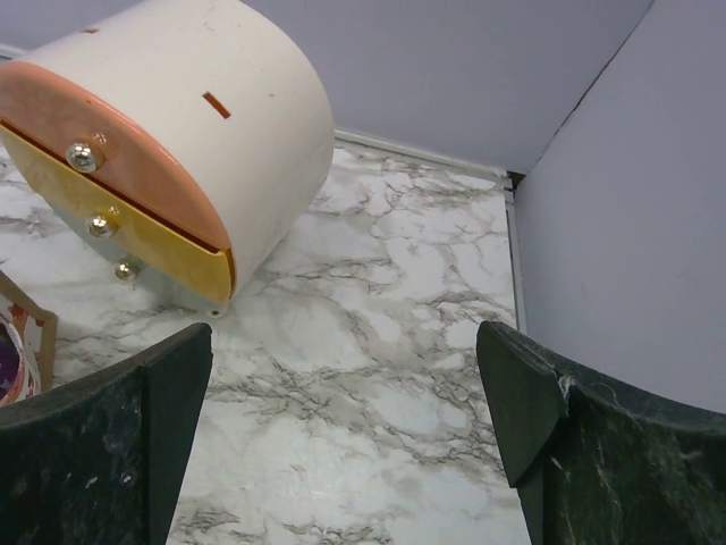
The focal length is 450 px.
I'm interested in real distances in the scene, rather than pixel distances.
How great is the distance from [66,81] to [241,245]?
0.500 feet

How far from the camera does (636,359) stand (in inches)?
16.95

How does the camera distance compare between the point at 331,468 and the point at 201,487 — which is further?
the point at 331,468

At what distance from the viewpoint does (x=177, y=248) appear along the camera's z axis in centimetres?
34.7

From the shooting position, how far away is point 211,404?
44.3 centimetres

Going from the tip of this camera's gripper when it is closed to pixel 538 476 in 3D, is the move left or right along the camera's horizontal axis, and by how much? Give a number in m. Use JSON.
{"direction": "right", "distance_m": 0.046}

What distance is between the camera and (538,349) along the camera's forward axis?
113 mm

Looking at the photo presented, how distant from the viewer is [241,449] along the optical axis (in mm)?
429

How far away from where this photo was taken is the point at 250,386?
461 millimetres

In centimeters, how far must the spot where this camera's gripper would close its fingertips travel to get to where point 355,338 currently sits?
36.8

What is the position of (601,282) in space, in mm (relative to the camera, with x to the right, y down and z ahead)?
(268, 9, 502)

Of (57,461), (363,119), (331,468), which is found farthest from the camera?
(363,119)

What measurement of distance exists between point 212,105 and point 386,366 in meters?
0.321

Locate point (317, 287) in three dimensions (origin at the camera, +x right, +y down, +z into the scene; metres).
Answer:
(-0.057, 0.016, 0.535)

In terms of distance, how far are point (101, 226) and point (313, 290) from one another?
0.239 meters

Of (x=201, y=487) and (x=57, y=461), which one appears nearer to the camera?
(x=57, y=461)

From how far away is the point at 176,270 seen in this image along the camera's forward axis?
1.248 ft

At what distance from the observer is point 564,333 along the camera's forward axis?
55.1 centimetres

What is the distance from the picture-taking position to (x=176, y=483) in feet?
0.386

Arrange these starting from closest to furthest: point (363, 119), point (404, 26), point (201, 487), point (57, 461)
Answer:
point (57, 461) → point (201, 487) → point (404, 26) → point (363, 119)

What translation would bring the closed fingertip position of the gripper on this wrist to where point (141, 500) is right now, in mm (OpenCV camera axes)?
(-43, 32, -51)

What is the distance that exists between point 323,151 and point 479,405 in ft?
1.066

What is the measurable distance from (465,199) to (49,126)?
0.515 meters

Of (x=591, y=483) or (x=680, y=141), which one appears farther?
(x=680, y=141)

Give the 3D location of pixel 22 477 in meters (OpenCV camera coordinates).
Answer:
(-0.050, 0.029, 0.064)

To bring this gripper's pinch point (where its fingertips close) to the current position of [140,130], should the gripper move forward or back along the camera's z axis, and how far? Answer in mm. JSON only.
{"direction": "forward", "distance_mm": 131}

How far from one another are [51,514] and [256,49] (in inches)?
14.11
